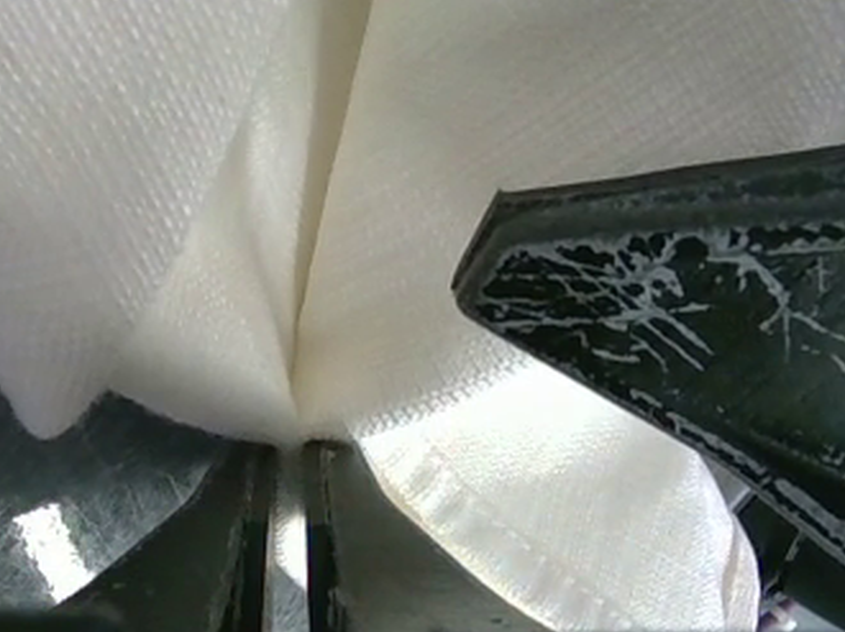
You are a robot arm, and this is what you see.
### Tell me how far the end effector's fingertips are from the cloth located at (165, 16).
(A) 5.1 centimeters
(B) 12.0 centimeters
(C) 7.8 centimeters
(C)

